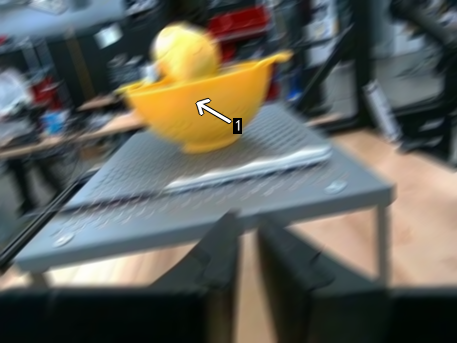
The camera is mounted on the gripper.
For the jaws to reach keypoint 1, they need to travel 1.1 inches left, 0.9 inches up and 6.4 inches forward.
